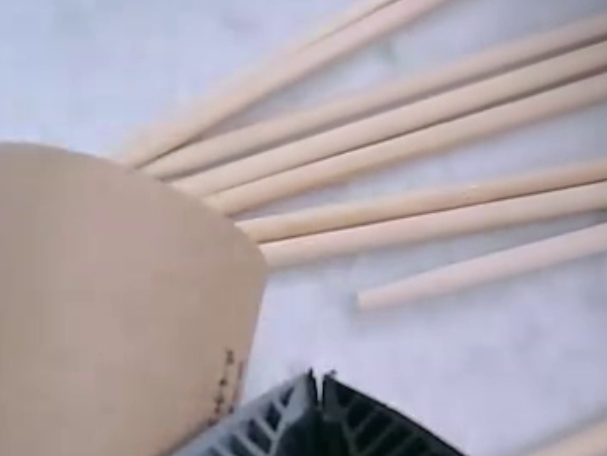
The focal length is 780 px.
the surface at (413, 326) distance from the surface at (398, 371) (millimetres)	10
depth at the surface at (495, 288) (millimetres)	166
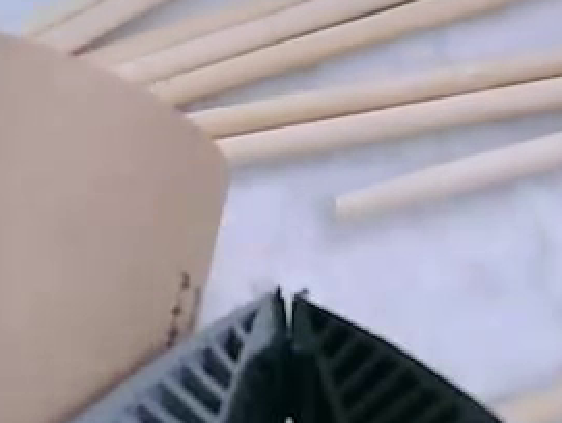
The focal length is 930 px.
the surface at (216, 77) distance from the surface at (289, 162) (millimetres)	22
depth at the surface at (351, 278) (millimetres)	168
